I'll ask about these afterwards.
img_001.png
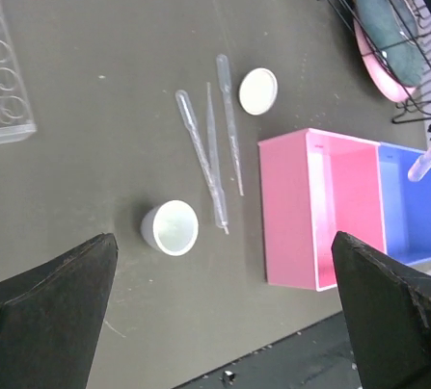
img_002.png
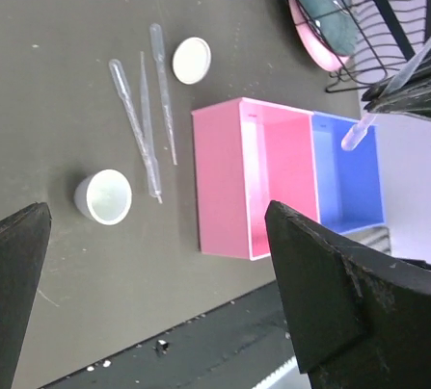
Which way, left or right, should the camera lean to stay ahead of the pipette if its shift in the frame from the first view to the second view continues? left
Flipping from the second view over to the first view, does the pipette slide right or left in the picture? right
